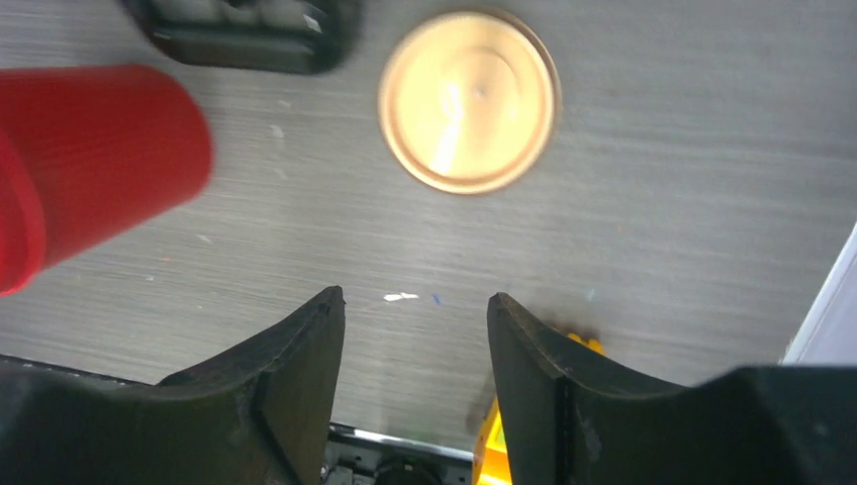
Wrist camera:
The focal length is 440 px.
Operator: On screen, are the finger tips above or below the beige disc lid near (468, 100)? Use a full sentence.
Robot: In the picture, the finger tips are below the beige disc lid near (468, 100).
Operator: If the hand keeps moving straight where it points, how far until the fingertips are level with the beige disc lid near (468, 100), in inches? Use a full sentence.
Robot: Only counting the approach direction, the beige disc lid near (468, 100) is forward of the fingertip plane by 6.2 in.
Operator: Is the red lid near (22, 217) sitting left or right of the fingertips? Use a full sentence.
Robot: With the gripper as reference, the red lid near (22, 217) sits to the left.
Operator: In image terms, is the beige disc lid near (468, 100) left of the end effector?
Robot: no
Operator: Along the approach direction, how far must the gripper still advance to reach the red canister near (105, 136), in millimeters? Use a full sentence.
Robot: In the pointing direction, the distance still to close between the jaws and the red canister near (105, 136) is 114 mm.
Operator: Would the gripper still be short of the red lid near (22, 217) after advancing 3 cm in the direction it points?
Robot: yes
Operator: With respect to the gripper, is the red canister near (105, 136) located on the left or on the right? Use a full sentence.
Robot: The lateral correction needed for the red canister near (105, 136) is to the left.
